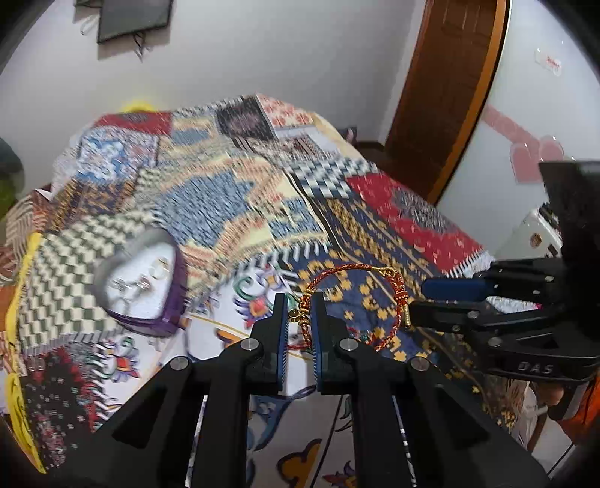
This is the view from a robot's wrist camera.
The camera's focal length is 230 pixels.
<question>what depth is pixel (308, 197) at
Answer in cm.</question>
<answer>26.4 cm or so.</answer>
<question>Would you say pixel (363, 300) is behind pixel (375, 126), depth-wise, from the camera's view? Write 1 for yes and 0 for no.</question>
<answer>0</answer>
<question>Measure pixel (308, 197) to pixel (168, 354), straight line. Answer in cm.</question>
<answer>Somewhere around 21.8 cm.</answer>
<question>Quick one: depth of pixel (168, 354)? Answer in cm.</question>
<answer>The depth is 15.1 cm.</answer>
